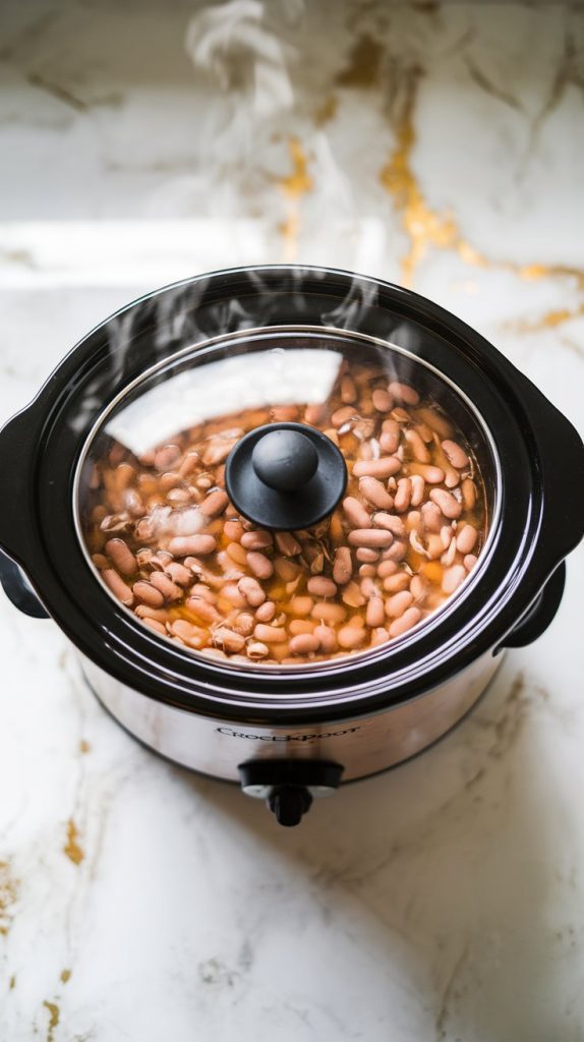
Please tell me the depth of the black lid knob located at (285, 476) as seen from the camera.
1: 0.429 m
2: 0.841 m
2
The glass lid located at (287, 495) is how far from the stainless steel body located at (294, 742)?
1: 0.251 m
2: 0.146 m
2
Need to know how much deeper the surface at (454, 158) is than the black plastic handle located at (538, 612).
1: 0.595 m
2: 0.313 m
2
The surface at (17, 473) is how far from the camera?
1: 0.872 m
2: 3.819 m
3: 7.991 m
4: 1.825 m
1
